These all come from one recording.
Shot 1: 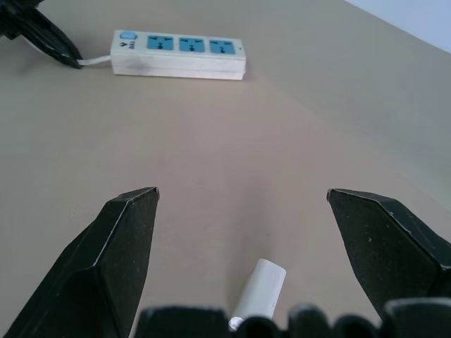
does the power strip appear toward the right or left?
left

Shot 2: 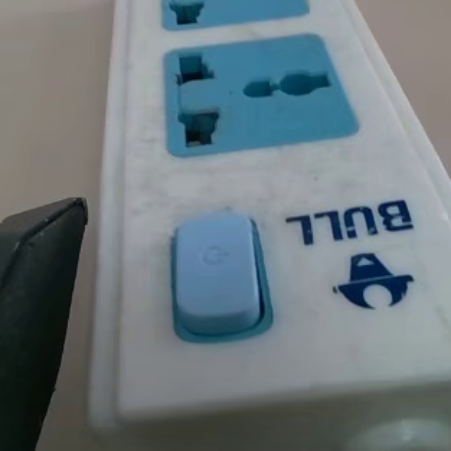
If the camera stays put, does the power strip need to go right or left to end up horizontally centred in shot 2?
left

